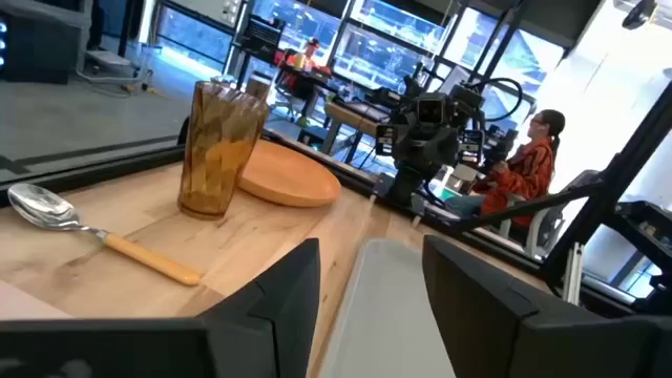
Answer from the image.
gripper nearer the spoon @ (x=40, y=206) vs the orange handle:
the orange handle
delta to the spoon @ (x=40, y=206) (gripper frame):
0.289 m left / 0.063 m down / 0.192 m forward
